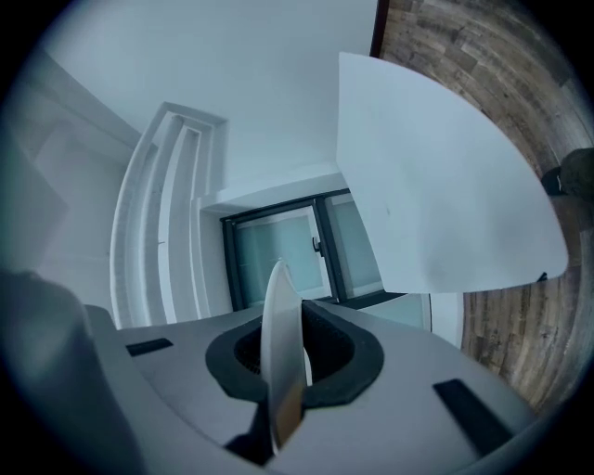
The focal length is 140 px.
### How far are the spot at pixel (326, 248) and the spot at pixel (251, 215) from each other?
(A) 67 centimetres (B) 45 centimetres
(A) 67 centimetres

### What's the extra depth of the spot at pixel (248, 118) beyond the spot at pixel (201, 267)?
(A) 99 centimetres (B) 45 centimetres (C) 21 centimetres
(C) 21 centimetres

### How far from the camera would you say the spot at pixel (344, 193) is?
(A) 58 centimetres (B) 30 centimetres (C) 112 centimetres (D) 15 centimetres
(C) 112 centimetres

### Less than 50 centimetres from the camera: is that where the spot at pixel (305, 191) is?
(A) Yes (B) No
(B) No

